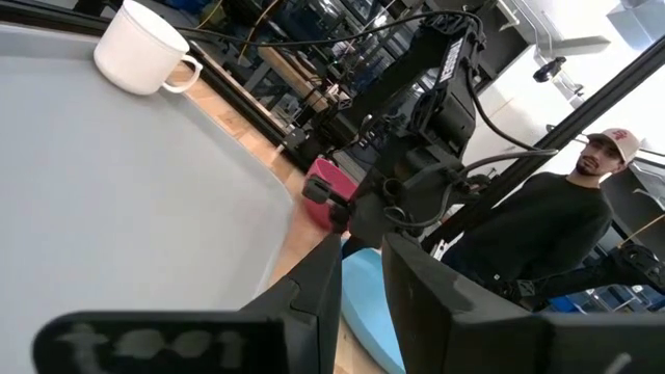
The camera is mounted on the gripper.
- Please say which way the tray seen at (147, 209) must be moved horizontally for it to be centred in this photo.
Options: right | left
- right
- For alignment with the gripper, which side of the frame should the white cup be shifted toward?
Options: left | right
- right
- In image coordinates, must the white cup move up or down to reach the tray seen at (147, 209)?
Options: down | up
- down
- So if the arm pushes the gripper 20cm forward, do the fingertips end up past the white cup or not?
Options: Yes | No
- No
